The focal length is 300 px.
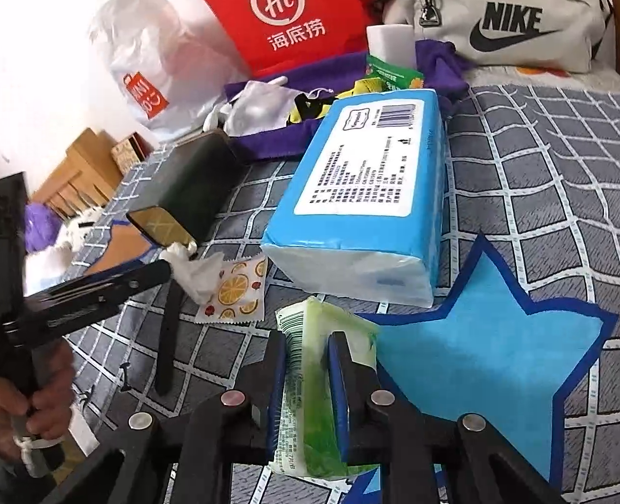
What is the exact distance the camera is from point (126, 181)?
1.685 ft

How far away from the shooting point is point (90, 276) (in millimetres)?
217

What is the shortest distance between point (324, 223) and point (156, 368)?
0.182 m

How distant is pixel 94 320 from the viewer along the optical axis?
14.3 centimetres

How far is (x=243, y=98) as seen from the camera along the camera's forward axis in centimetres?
37.0

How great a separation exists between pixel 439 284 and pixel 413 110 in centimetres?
11.7

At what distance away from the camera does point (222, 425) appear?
0.213 ft

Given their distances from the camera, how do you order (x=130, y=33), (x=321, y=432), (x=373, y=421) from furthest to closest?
(x=130, y=33)
(x=321, y=432)
(x=373, y=421)

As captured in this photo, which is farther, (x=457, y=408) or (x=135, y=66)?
(x=135, y=66)

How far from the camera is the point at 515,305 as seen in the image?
134mm

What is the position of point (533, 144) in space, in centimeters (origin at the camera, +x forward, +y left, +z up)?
(18.2, -18.1, 8.9)

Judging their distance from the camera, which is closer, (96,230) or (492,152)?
(492,152)

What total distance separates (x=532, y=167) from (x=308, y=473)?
0.782 feet

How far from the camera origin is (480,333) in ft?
0.443

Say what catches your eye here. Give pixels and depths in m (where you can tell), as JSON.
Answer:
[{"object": "green tissue pack", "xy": [324, 385]}, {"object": "blue star", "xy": [485, 351], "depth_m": 0.128}]

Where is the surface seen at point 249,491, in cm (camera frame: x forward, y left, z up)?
(12.9, 3.4, -13.6)

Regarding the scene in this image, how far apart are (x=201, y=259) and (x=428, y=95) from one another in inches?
9.33

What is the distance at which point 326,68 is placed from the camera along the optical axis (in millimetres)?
397
